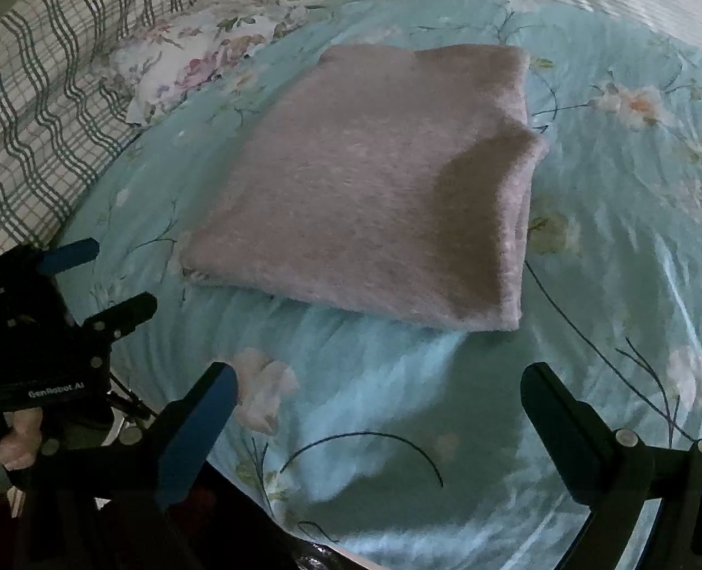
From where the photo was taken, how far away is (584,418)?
0.07 metres

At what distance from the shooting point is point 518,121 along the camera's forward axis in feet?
0.56

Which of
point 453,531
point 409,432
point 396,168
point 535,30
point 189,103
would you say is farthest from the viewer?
point 189,103

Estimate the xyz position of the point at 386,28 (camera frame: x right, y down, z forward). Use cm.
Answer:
(4.6, -39.0, 41.1)

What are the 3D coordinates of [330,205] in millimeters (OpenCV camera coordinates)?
(-12, -47, 198)

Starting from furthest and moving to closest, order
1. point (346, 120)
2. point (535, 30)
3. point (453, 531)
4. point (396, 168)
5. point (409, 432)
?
point (535, 30), point (346, 120), point (396, 168), point (409, 432), point (453, 531)

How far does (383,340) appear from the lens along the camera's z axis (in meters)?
0.18

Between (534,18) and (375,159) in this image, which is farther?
(534,18)

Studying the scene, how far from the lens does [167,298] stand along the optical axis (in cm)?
24.1

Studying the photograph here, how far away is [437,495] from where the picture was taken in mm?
126

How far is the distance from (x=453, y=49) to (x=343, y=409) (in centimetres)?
34.4

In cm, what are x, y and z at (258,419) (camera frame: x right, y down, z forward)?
(-5.3, 7.5, 17.5)

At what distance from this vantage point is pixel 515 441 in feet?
0.41

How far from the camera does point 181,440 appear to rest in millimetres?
75

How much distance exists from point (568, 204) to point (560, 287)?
6.8 centimetres

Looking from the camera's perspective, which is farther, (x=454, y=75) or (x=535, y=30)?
(x=535, y=30)

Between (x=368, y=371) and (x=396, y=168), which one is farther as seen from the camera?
(x=396, y=168)

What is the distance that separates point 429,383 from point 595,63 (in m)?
0.41

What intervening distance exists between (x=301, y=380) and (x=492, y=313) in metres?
0.10

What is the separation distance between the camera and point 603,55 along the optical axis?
0.846 ft

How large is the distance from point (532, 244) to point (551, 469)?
12.8cm

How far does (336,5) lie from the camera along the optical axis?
51.7 centimetres

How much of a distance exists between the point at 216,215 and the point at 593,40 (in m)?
0.50
